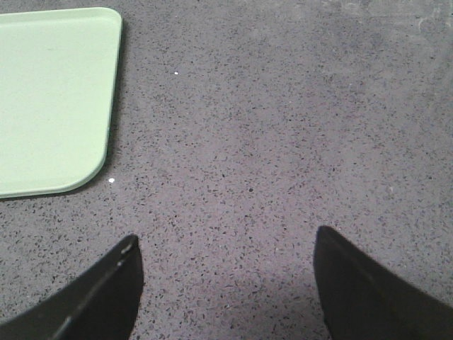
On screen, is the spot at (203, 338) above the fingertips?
No.
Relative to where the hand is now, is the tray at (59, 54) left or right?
Left, judging by the image.
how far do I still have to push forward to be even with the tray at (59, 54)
Roughly 312 mm ahead of the tips.
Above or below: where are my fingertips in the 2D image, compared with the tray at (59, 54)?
The fingertips appear below the tray at (59, 54) in the 2D image.
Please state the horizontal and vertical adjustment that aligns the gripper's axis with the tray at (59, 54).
Shift 191 mm left and 45 mm up.
